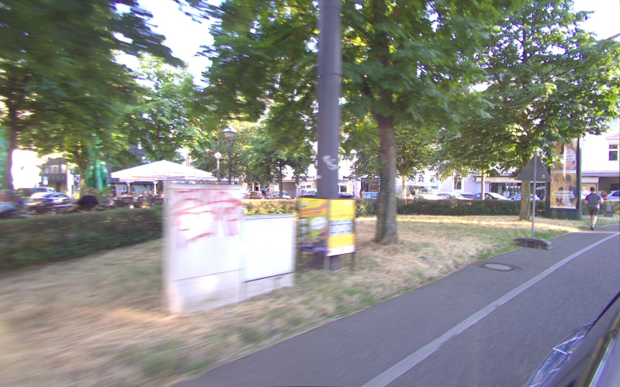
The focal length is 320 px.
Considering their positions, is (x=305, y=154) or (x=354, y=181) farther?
(x=305, y=154)

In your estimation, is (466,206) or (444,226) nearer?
(444,226)

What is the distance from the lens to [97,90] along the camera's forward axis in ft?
14.5

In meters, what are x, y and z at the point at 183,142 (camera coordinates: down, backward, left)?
(-3.18, -22.45, 8.60)

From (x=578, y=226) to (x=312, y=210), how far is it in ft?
42.1

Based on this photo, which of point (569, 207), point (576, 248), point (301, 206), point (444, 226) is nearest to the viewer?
point (301, 206)

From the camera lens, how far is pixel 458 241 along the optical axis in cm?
835

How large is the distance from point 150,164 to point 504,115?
18601 millimetres

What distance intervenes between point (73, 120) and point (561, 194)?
838 inches

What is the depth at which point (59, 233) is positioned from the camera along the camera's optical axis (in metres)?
5.87

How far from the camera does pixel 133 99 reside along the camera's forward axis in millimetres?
4469

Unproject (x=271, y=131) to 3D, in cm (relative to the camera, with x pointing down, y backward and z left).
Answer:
(-160, -907, 96)

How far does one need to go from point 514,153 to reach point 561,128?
284cm

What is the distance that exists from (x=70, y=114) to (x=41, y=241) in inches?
255

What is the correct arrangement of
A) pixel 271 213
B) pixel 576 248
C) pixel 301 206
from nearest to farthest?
pixel 271 213, pixel 301 206, pixel 576 248

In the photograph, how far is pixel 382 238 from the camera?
23.2 ft

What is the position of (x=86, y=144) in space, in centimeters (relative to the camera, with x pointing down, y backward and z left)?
(-177, -1314, 898)

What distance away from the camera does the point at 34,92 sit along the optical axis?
8728mm

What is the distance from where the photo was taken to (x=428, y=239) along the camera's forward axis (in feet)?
25.9

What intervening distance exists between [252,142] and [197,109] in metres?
18.3

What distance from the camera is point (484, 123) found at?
1383cm

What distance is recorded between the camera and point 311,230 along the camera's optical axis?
17.3 feet

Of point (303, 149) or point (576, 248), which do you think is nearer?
point (576, 248)
